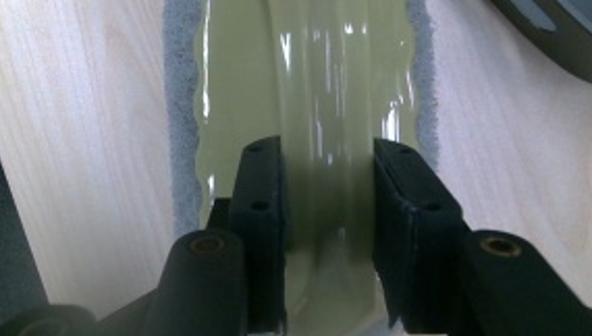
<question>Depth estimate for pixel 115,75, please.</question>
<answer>Roughly 19.6 centimetres.</answer>
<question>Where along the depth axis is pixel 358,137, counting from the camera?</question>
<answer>Roughly 9.8 centimetres.</answer>
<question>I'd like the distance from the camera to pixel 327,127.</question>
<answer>Roughly 9.6 centimetres.</answer>
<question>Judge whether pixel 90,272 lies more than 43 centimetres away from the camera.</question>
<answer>No.</answer>
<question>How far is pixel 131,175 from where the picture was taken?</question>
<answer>Roughly 20.3 centimetres.</answer>
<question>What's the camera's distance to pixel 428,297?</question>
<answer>Roughly 8.0 centimetres.</answer>
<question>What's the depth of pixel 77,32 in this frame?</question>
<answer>Roughly 19.3 centimetres.</answer>
